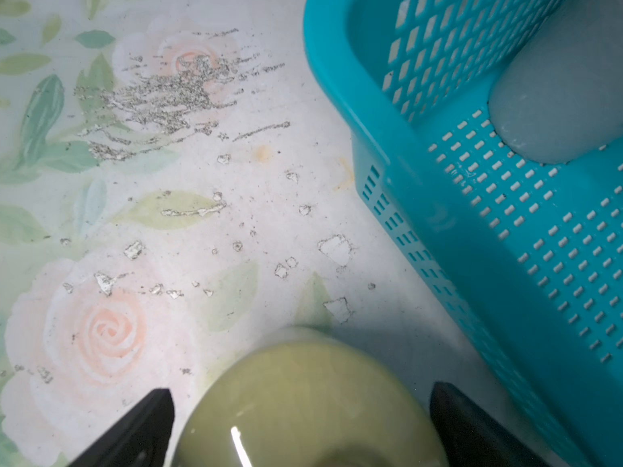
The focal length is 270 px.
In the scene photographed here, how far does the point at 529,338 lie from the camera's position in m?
0.066

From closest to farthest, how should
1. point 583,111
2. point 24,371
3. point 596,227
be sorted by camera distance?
1. point 24,371
2. point 583,111
3. point 596,227

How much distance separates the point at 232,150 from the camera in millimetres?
179

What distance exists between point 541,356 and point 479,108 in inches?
7.46

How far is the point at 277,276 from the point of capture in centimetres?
16.4

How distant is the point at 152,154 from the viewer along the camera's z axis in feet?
0.564

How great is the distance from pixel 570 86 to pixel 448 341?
0.144m

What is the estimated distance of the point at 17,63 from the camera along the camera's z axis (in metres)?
0.176

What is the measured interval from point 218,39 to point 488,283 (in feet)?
0.734

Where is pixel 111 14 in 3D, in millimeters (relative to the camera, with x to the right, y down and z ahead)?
(-149, -151, 193)

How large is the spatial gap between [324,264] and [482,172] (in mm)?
124

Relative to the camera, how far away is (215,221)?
167 millimetres

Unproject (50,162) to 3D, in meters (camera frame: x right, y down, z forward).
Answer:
(-0.169, -0.043, 0.163)

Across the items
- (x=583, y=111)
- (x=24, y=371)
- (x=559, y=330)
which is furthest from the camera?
(x=583, y=111)

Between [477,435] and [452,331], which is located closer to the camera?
[477,435]

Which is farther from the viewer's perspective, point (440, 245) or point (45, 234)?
point (45, 234)

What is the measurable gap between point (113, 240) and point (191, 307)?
2.47 inches

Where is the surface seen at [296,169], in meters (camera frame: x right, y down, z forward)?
(-0.010, -0.039, 0.181)

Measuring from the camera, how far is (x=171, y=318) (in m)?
0.152

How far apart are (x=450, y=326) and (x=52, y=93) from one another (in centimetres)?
29.6

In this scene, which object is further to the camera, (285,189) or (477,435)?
(285,189)

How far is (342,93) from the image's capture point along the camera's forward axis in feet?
0.243

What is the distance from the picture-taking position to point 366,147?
0.075m
